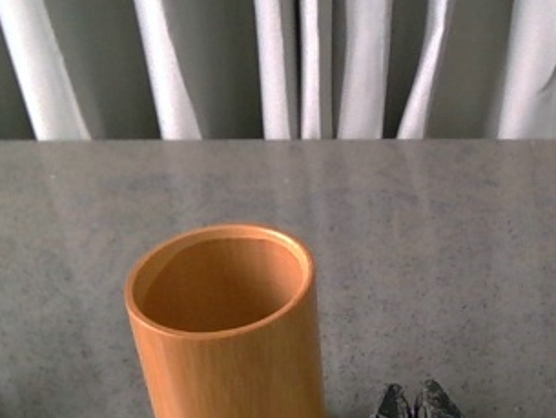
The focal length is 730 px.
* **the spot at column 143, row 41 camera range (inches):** 27.1
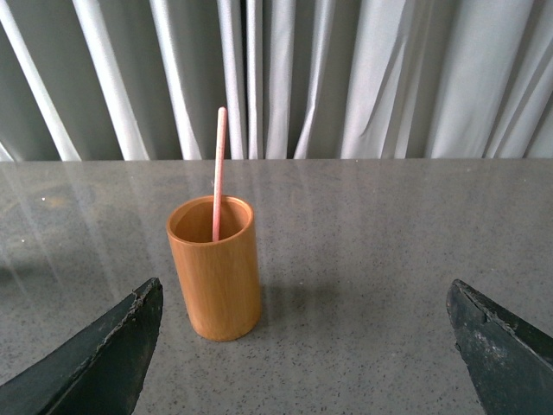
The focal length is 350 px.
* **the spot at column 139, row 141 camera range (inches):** 27.4
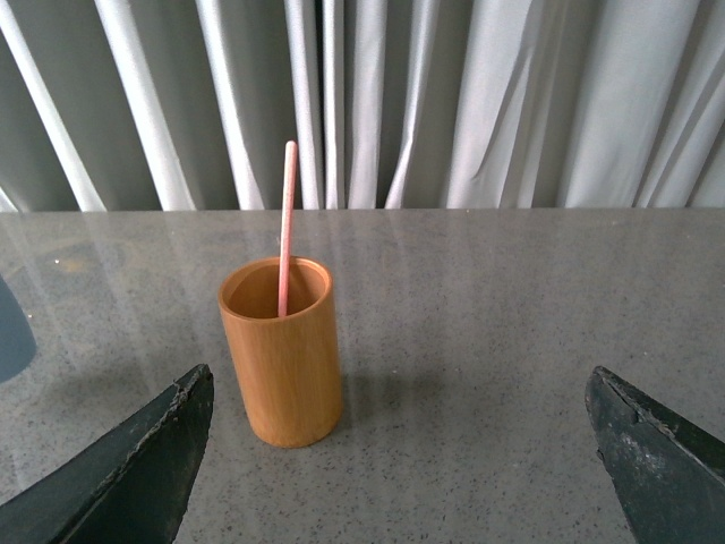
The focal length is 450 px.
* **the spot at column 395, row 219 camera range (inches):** 26.8
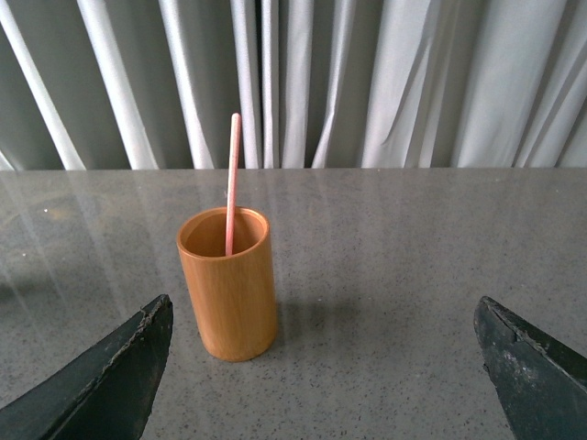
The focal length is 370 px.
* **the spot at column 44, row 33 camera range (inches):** 23.5
